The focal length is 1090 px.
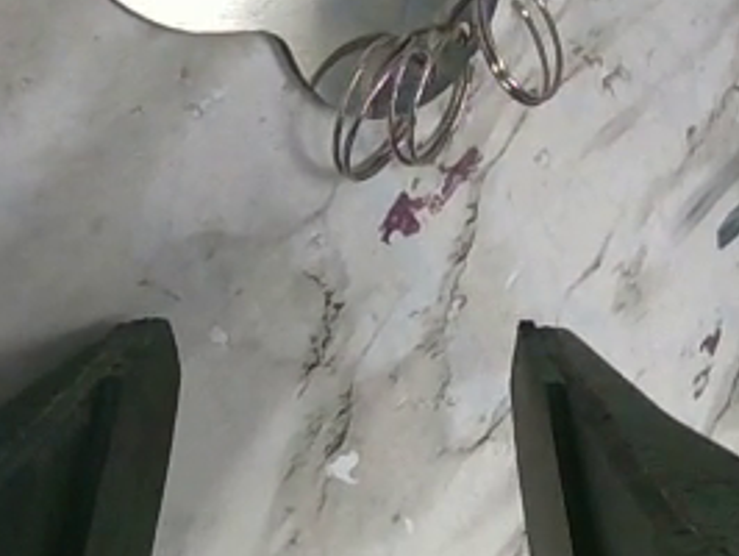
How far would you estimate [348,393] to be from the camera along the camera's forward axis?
19.1cm

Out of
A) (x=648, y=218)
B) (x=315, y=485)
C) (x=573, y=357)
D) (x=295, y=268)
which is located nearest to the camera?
(x=573, y=357)

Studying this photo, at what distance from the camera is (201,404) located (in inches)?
6.57

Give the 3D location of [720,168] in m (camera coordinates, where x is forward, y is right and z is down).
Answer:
(0.259, 0.084, -0.026)

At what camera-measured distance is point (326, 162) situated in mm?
168

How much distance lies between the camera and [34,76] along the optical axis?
0.130 meters

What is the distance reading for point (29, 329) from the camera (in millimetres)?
141

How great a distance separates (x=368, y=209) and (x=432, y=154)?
0.016m

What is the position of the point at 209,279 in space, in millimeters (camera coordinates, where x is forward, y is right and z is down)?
(160, -23, 0)

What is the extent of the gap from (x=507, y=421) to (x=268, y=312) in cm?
7.8

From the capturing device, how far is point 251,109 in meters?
0.155

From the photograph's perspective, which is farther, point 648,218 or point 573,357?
point 648,218

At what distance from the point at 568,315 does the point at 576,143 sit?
3.9cm

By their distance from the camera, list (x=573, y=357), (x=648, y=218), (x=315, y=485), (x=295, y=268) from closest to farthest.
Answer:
(x=573, y=357)
(x=295, y=268)
(x=315, y=485)
(x=648, y=218)

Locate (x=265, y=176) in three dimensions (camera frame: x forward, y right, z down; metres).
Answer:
(0.160, -0.015, -0.015)

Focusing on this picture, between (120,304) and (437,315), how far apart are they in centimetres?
6.9

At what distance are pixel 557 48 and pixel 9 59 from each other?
0.107 metres

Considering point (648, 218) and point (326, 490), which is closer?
point (326, 490)

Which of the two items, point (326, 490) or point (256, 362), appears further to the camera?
point (326, 490)

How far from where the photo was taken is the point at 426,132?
0.595ft

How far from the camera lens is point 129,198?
0.476 feet

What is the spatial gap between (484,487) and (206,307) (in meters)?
0.095

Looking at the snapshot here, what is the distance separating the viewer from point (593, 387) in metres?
0.117
